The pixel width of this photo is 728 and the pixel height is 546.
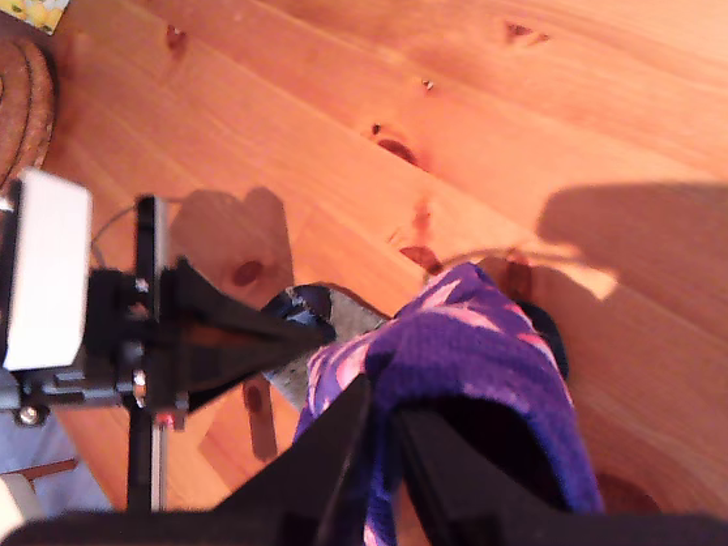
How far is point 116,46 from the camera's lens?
537 mm

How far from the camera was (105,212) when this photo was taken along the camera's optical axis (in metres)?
0.505

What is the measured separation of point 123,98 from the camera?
518 millimetres

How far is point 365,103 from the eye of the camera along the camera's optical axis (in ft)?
1.226

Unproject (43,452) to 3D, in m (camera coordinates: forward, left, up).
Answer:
(1.658, 0.881, -0.495)

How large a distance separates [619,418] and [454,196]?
14.0cm

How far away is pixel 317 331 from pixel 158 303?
8.5 centimetres

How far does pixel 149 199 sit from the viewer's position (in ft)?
1.082

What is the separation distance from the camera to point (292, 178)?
15.64 inches

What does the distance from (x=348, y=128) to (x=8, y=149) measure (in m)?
0.350

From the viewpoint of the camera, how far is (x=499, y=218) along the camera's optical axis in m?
0.314

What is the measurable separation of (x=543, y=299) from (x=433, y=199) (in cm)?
8.5

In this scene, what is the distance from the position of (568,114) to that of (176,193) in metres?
0.295

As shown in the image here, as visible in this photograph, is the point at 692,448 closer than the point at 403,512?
No

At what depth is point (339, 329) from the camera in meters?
0.341

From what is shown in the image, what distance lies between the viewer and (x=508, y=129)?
0.319 m

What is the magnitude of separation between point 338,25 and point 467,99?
0.119 meters

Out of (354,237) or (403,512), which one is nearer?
(403,512)

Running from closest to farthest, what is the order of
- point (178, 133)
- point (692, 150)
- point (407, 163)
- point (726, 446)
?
point (726, 446) → point (692, 150) → point (407, 163) → point (178, 133)

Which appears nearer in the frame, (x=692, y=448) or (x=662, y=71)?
(x=692, y=448)

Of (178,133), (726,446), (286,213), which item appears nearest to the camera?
(726,446)

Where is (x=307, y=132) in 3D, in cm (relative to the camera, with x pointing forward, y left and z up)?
(39.7, 3.8, 9.4)

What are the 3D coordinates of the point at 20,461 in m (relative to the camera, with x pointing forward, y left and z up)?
(1.714, 0.978, -0.538)
